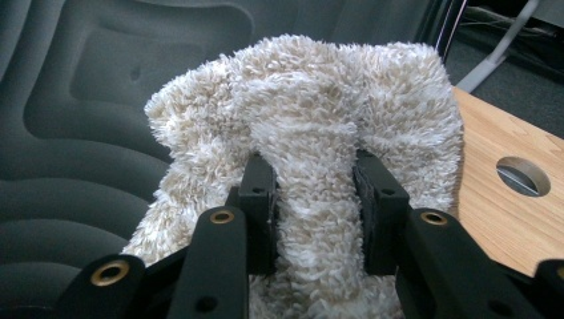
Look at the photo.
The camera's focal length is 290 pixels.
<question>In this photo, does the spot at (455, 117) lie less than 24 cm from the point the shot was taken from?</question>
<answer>Yes</answer>
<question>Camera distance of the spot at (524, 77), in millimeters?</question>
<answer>1335</answer>
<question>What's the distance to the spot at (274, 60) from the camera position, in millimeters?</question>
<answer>119</answer>
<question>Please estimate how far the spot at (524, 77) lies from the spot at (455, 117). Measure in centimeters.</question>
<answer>163.8</answer>
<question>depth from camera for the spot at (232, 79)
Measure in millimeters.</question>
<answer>129</answer>
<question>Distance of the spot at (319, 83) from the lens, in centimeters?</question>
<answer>10.6</answer>
